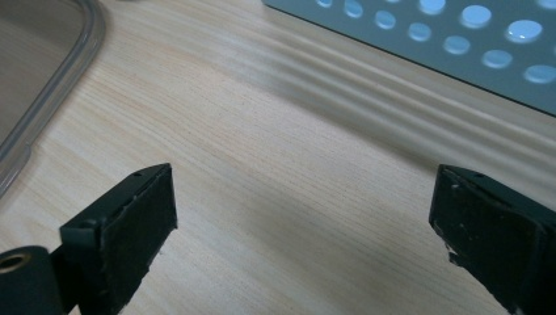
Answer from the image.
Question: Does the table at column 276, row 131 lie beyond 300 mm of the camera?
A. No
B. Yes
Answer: A

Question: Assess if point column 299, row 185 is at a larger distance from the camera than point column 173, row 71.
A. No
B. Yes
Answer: A

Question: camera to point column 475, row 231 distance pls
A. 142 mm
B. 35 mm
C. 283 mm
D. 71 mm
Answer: D

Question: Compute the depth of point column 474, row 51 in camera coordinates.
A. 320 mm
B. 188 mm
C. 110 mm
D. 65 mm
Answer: C

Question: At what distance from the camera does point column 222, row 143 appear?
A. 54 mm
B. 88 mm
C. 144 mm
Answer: C

